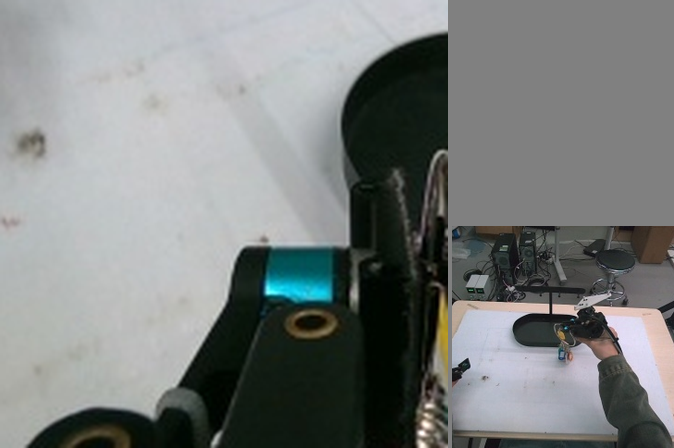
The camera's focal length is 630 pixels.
* **camera depth of the spot at 131,44:** 440 millimeters.
* **closer one (the spot at 339,131, the spot at 235,330):** The spot at 235,330.
* **estimated 3D distance, the spot at 339,131 to the spot at 148,235:** 123 millimeters.
* **more remote of the spot at 252,206 and the spot at 44,73:** The spot at 44,73.
* **distance from the spot at 44,73 to the spot at 235,330:** 391 millimeters.
* **the spot at 148,235 z-depth:** 346 millimeters.
* **distance camera to the spot at 120,131:** 393 millimeters.
* **spatial distance the spot at 252,206 to the spot at 131,44:** 166 millimeters.
